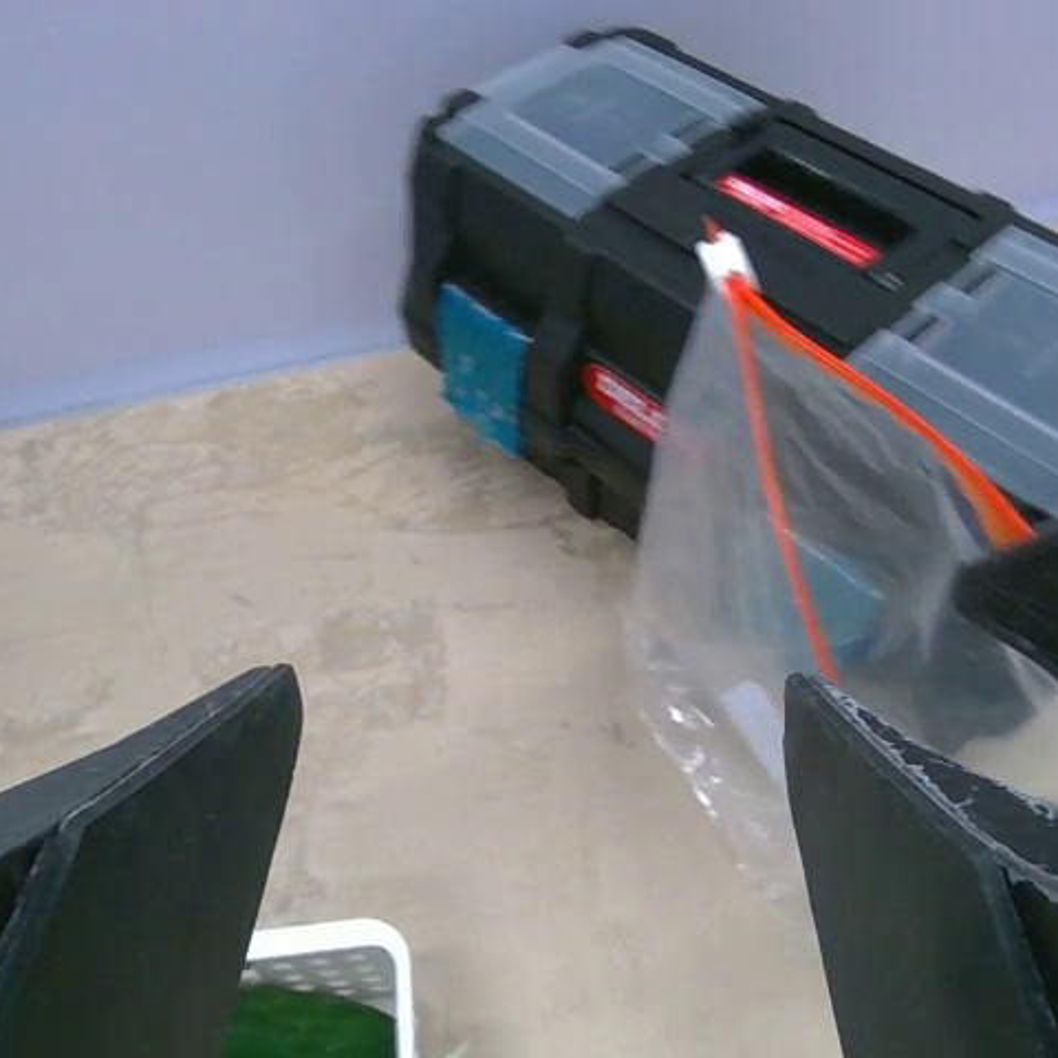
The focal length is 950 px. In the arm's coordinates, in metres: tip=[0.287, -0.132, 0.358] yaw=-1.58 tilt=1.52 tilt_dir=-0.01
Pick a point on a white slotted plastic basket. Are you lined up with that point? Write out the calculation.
White slotted plastic basket: at (342, 959)
Spot straight below the gripper: below the image
Error right in the image ≈ -0.092 m
Error up in the image ≈ 0.032 m
Image right, in the arm's axes = (cos(yaw), sin(yaw)) = (cos(-1.58), sin(-1.58)) = (-0.009, -1.000)
Image up, in the arm's axes = (-sin(yaw), cos(yaw)) = (1.000, -0.009)
Move = error right · image right + error up · image up = -0.092 · (-0.009, -1.000) + 0.032 · (1.000, -0.009) = (0.033, 0.092) m
New position = tip + move = (0.287, -0.132) + (0.033, 0.092) = (0.320, -0.040) m
Distance to move = √(0.033² + 0.092²) = 0.098 m
Lined up (within 0.02 m)? 0.098 ≥ 0.02, so no
